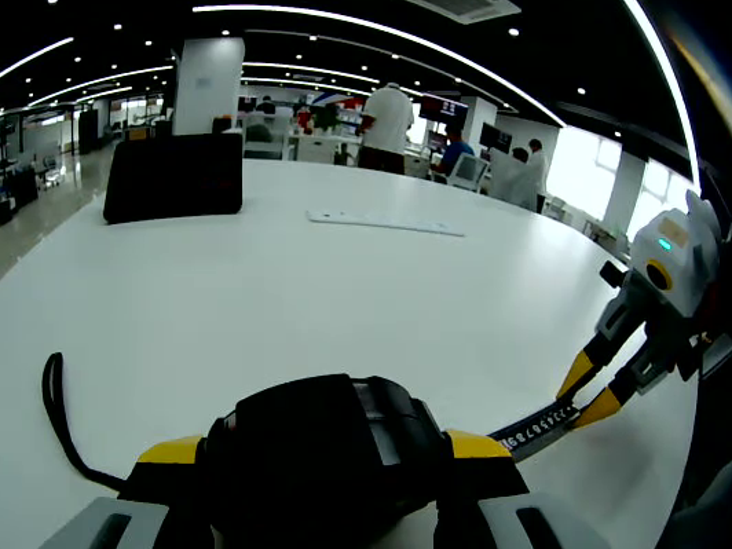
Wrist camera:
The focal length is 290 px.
the spot at (168, 241) distance from lens - 0.30 m
distance from the spot at (428, 176) to the spot at (88, 339) - 3.55 m
the spot at (114, 391) camera depth - 0.12 m
the spot at (512, 116) distance from viewpoint - 5.72 m
camera-to-spot at (509, 116) distance - 5.80 m
3D distance between the spot at (168, 241) and the spot at (509, 116) - 7.73 m
